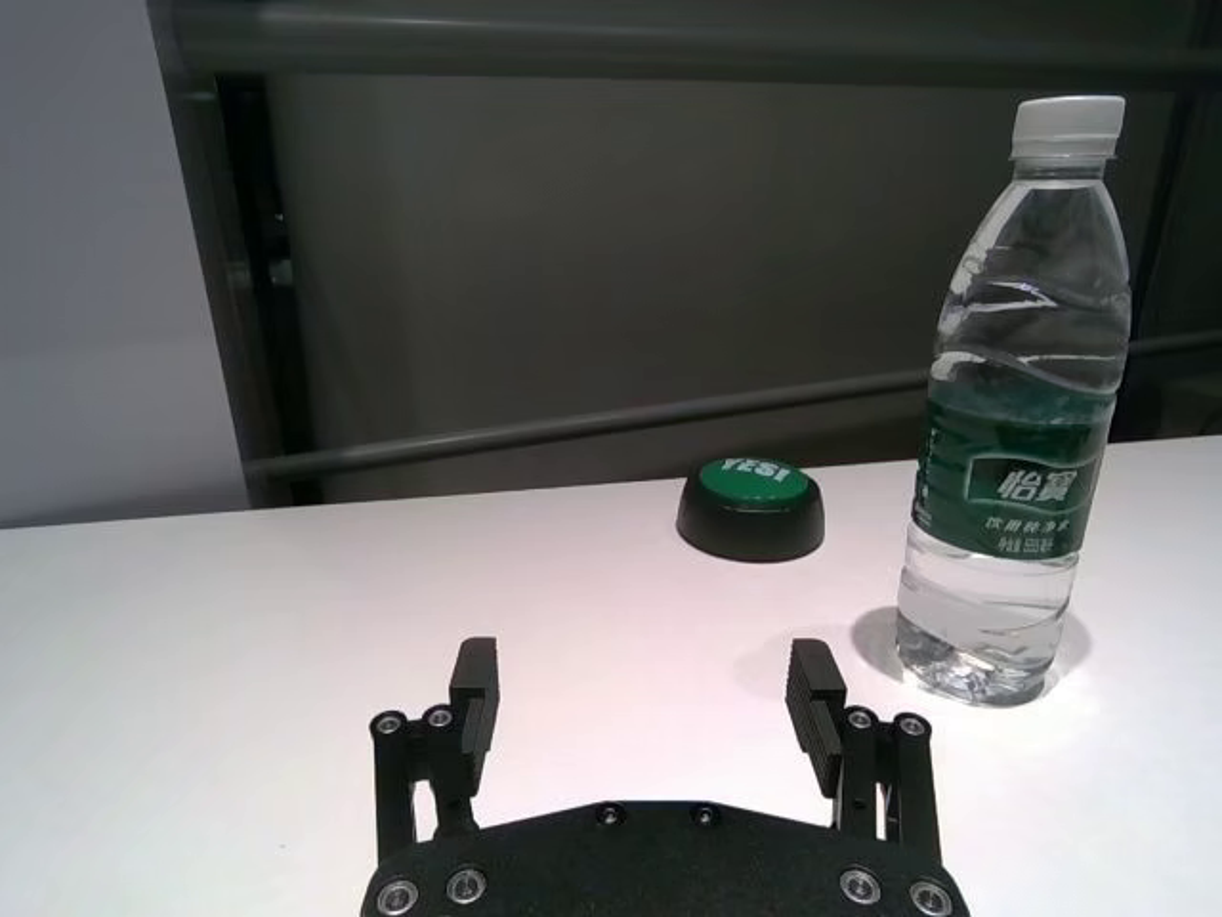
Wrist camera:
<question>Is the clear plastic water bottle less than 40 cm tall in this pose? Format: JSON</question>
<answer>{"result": true}</answer>
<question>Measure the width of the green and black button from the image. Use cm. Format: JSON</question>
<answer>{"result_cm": 7.9}</answer>
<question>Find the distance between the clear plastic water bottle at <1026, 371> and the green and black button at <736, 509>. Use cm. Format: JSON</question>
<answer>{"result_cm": 17.6}</answer>
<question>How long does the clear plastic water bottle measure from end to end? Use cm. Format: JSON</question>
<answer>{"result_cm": 22.2}</answer>
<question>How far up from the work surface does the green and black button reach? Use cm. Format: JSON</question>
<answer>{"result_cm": 4.0}</answer>
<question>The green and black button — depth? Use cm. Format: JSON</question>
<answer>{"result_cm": 40.4}</answer>
